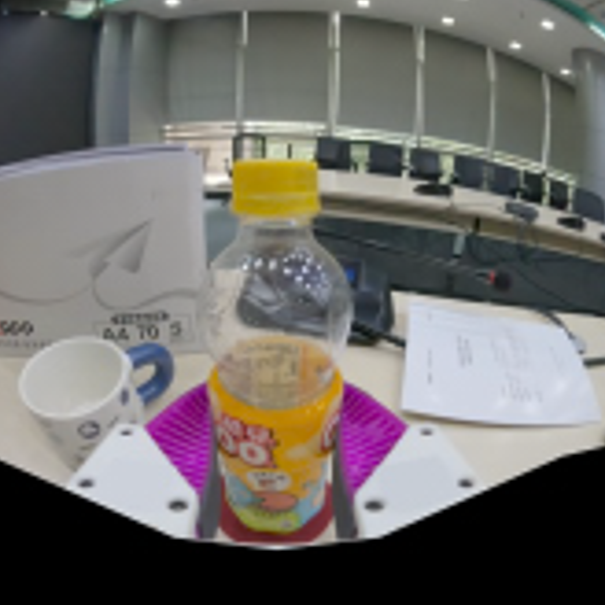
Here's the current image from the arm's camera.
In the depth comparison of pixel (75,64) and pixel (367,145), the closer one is pixel (75,64).
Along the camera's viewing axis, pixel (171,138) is 4.37 m out.
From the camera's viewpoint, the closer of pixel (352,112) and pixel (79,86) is pixel (79,86).
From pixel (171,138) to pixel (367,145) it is 3.09 m.
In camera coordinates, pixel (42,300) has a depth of 0.25 m.
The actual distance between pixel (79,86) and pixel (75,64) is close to 0.33 m.
